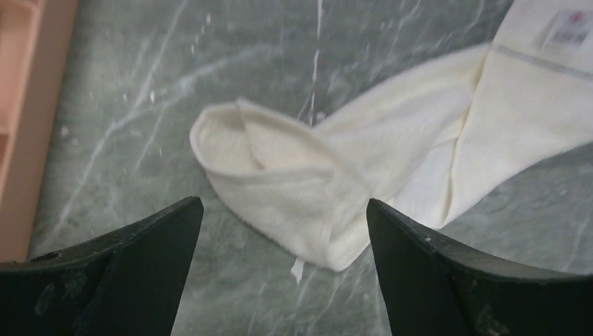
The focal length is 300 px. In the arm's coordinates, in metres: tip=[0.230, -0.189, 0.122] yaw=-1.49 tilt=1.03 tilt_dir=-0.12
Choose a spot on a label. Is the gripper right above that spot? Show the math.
Label: pixel (569, 29)
Where the gripper would land: (252, 204)
Offset right in the image ~ 0.282 m
Offset up in the image ~ 0.163 m
Image right, in the arm's axes = (cos(yaw), sin(yaw)) = (cos(-1.49), sin(-1.49)) = (0.081, -0.997)
Image up, in the arm's axes = (-sin(yaw), cos(yaw)) = (0.997, 0.081)
Move = offset right * image right + offset up * image up = 0.282 * (0.081, -0.997) + 0.163 * (0.997, 0.081) = (0.185, -0.268) m
New position = tip + move = (0.230, -0.189) + (0.185, -0.268) = (0.415, -0.457) m
Distance to move = sqrt(0.185**2 + (-0.268)**2) = 0.326 m
Lined up (within 0.02 m)? 0.326 >= 0.02, so no
